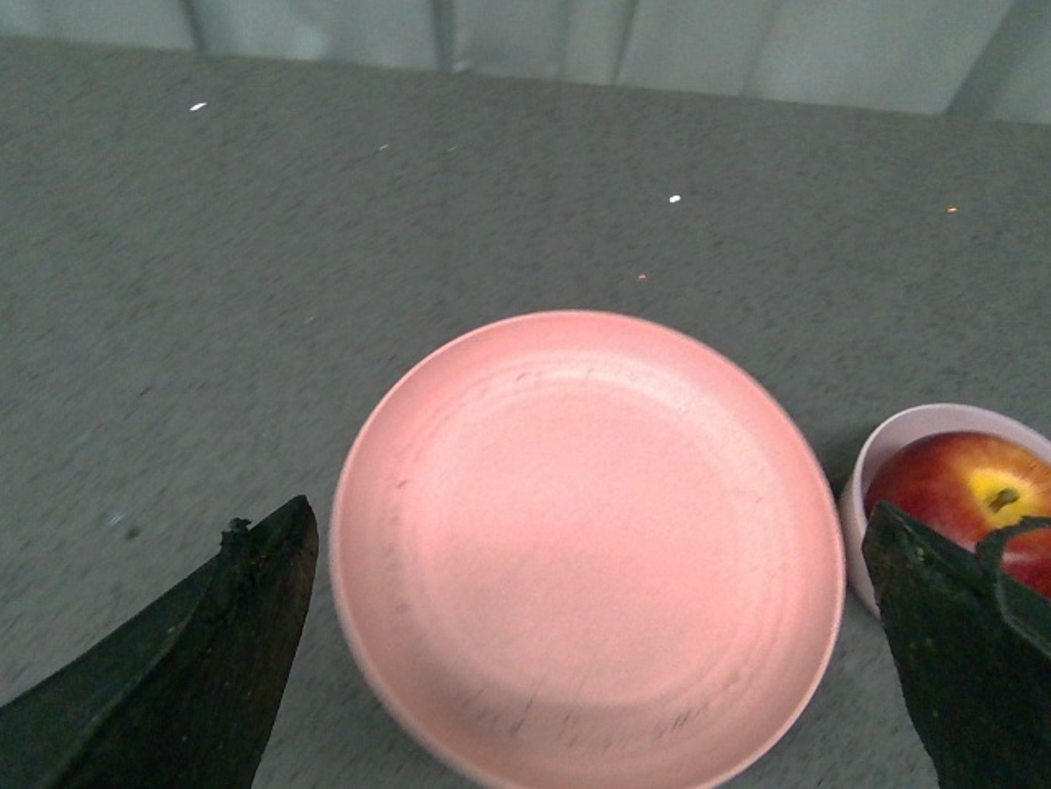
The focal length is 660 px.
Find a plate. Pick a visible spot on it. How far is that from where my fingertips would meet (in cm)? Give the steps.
Where the fingertips would meet: pixel (590, 524), depth ≈ 10.2 cm
Plate: pixel (588, 576), depth ≈ 29.9 cm
Forward = object depth - fingertip depth = 29.9 - 10.2 = 19.7 cm
Right of the fingertips ≈ 1.9 cm
Down from the fingertips ≈ 6.0 cm
Total distance = sqrt(forward^2 + right^2 + down^2) = sqrt(19.7^2 + 1.9^2 + 6.0^2) = 20.7 cm
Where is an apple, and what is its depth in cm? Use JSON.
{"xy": [964, 484], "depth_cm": 26.7}
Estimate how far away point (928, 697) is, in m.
0.09
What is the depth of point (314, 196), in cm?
42.6
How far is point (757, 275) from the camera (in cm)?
41.7
